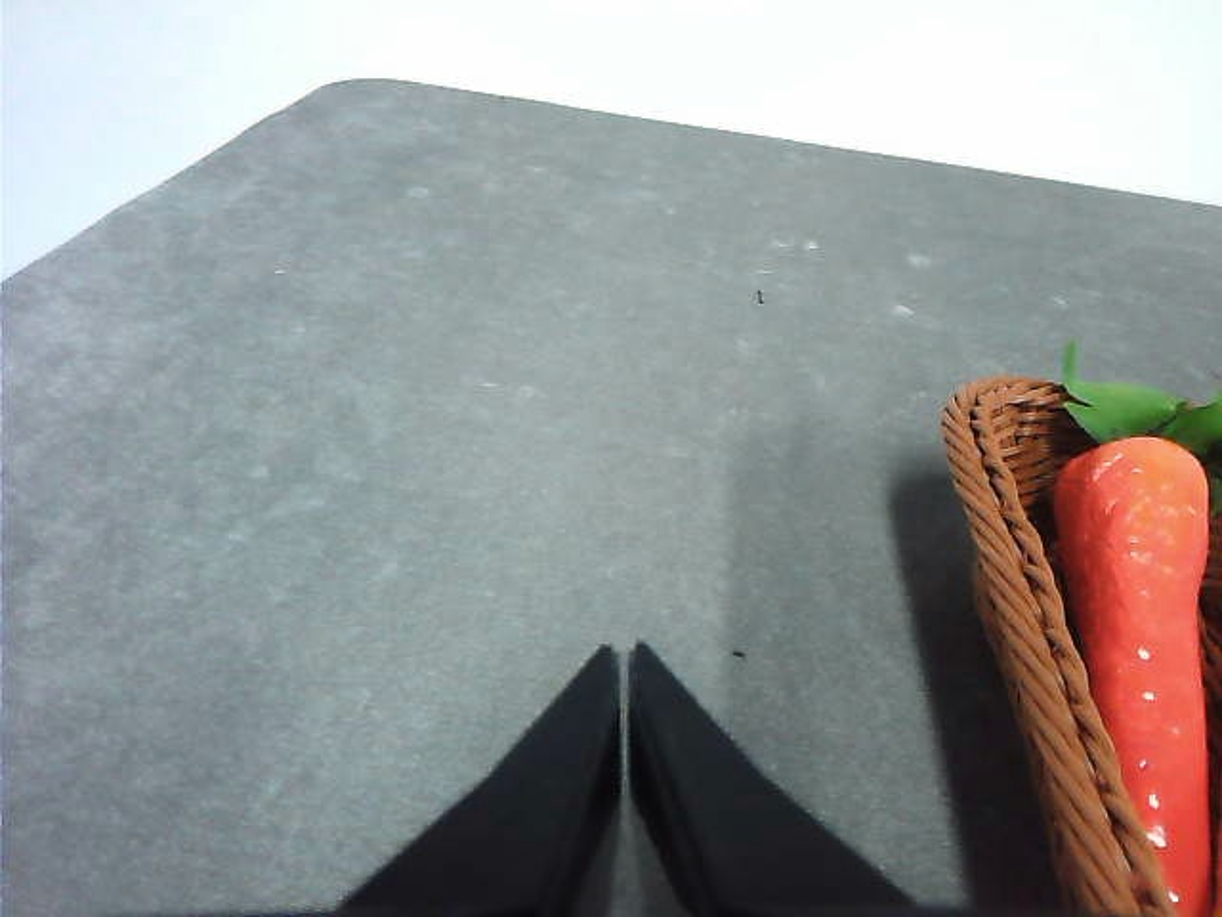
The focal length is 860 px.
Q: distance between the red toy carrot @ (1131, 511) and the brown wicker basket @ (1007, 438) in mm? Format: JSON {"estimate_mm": 49}
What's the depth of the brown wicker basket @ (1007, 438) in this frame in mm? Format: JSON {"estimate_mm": 288}
